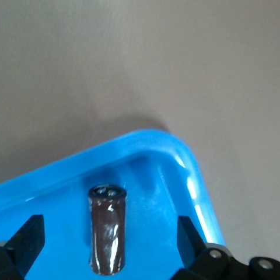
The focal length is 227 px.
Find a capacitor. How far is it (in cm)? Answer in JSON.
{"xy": [107, 229], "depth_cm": 16.0}
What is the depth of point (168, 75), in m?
0.175
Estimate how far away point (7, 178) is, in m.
0.183
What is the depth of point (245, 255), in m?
0.202
